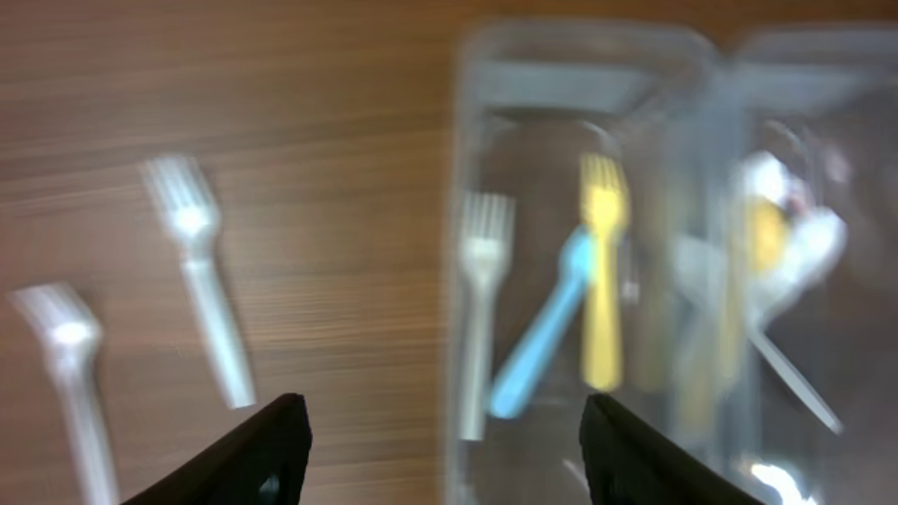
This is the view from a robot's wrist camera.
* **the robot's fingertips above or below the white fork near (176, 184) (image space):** below
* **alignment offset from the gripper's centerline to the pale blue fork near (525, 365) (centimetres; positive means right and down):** 5.3, 13.8
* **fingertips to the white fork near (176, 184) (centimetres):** 30.6
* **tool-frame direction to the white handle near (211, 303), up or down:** down
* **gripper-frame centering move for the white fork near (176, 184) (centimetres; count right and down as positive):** -19.3, 2.4
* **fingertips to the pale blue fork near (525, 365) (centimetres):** 23.4
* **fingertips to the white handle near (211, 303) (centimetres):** 27.5
